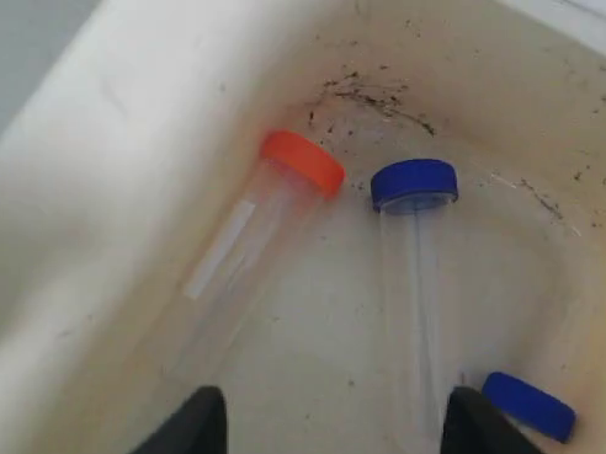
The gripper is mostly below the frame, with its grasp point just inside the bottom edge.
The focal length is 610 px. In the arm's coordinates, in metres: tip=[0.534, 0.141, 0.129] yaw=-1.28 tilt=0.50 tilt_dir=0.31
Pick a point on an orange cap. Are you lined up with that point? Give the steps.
Orange cap: pixel (287, 148)
Spot straight below the gripper: (336, 395)
Offset right in the picture ≈ -0.022 m
Offset up in the picture ≈ 0.095 m
Picture right, in the arm's axes = (cos(yaw), sin(yaw)) = (cos(-1.28), sin(-1.28)) = (0.287, -0.958)
Picture up, in the arm's axes = (-sin(yaw), cos(yaw)) = (0.958, 0.287)
Move = offset right · picture right + offset up · picture up = -0.022 · (0.287, -0.958) + 0.095 · (0.958, 0.287) = (0.085, 0.048) m
Goal = tip + move = (0.534, 0.141) + (0.085, 0.048) = (0.619, 0.189) m
Length of the move = √(0.085² + 0.048²) = 0.098 m
Lined up (within 0.02 m)? 0.098 ≥ 0.02, so no
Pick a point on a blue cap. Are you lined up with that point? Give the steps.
Blue cap: pixel (426, 181)
Spot straight below the gripper: (336, 395)
Offset right in the picture ≈ 0.032 m
Offset up in the picture ≈ 0.082 m
Picture right, in the arm's axes = (cos(yaw), sin(yaw)) = (cos(-1.28), sin(-1.28)) = (0.287, -0.958)
Picture up, in the arm's axes = (-sin(yaw), cos(yaw)) = (0.958, 0.287)
Move = offset right · picture right + offset up · picture up = 0.032 · (0.287, -0.958) + 0.082 · (0.958, 0.287) = (0.088, -0.007) m
Goal = tip + move = (0.534, 0.141) + (0.088, -0.007) = (0.622, 0.134) m
Length of the move = √(0.088² + (-0.007)²) = 0.088 m
Lined up (within 0.02 m)? 0.088 ≥ 0.02, so no
